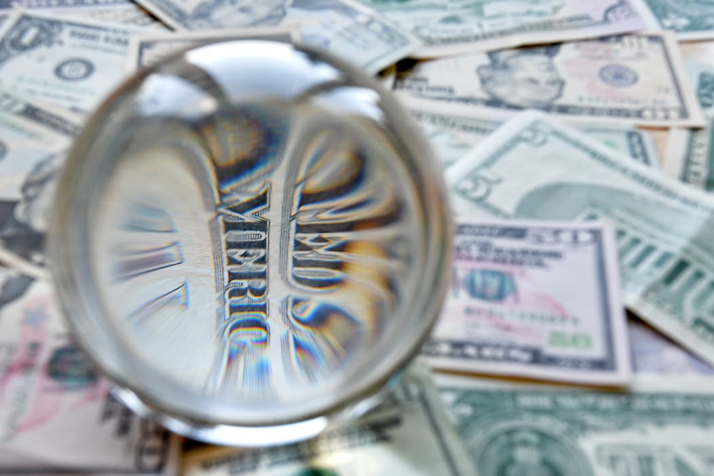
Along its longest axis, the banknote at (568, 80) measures 12.7 centimeters.
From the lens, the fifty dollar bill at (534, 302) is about 46.3 centimeters away.
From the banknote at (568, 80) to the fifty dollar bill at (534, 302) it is 13.6 centimeters.
